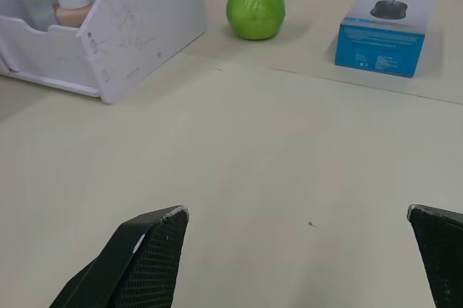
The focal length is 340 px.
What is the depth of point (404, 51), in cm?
32.7
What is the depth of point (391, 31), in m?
0.319
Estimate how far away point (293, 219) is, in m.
0.215
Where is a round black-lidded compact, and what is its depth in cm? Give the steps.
Position in the image: (385, 9)
Opposite edges: (373, 8), (406, 8)
Size in the image = 406 - 373 = 33 px
Physical size ≈ 3.5 cm
Depth = focal length × physical size / size in the image = 340 × 3.5 / 33 = 36.1 cm
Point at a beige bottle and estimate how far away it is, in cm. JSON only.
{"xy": [71, 11], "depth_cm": 28.0}
